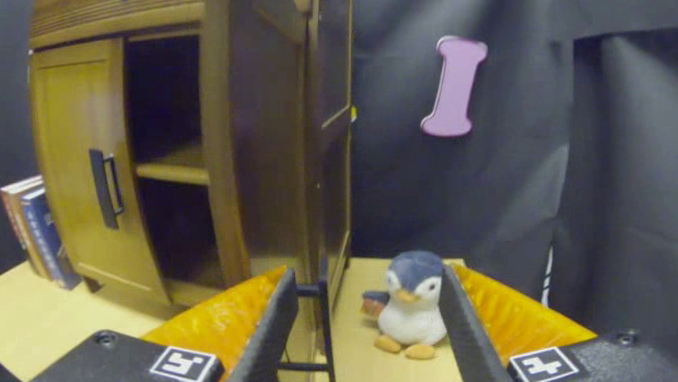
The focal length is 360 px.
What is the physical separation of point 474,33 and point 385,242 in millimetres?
774

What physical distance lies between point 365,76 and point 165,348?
926mm

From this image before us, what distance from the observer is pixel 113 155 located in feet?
1.553

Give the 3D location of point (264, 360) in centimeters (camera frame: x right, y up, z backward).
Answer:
(-2.4, -6.2, -9.7)

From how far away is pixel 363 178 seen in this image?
40.54 inches

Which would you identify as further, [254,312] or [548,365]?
[254,312]

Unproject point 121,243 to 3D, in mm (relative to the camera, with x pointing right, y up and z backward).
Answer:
(-398, -126, -548)

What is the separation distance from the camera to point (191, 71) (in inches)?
30.10

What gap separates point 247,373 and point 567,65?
1121mm

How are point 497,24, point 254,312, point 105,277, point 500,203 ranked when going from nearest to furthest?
1. point 254,312
2. point 105,277
3. point 497,24
4. point 500,203

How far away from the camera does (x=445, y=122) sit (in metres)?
0.936

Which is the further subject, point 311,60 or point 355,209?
point 355,209

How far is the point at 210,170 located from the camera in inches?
5.23

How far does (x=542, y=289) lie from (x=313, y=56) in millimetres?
1168

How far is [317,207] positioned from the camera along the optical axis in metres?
0.455

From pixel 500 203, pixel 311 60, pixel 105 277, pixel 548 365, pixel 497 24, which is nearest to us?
pixel 548 365

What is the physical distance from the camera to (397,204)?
105.3cm

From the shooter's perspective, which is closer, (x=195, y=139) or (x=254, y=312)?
(x=254, y=312)

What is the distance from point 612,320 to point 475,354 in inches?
29.03

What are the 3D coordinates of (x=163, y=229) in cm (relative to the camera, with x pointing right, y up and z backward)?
(-35.2, -9.9, -63.8)

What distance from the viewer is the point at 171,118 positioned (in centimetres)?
76.9

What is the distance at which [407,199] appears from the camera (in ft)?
3.426

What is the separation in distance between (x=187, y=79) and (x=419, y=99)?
0.626 m
